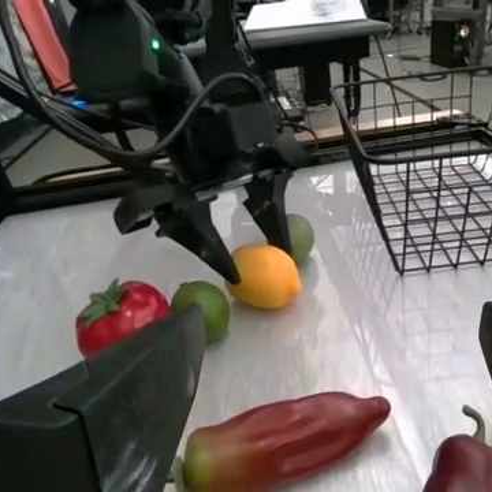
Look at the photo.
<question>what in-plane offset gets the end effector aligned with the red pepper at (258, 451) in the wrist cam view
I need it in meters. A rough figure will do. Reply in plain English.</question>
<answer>That's 0.03 meters to the left and 0.13 meters down.</answer>
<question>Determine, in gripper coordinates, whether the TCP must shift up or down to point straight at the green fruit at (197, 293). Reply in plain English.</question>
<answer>In gripper coordinates, the vertical direction toward the green fruit at (197, 293) is down.</answer>
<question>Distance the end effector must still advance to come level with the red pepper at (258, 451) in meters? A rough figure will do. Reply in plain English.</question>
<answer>The red pepper at (258, 451): 0.09 meters.</answer>
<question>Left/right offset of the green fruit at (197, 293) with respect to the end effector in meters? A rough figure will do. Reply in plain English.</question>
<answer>Maybe 0.09 meters to the left.</answer>
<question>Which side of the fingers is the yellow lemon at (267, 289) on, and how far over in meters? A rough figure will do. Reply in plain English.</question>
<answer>Estimate: 0.04 meters to the left.</answer>
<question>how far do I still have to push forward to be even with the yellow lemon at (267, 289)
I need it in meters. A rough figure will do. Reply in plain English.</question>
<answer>0.24 meters forward.</answer>
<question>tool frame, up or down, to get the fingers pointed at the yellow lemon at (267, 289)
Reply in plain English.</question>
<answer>In the end effector's frame, pointing straight at the yellow lemon at (267, 289) requires the gripper to move down.</answer>
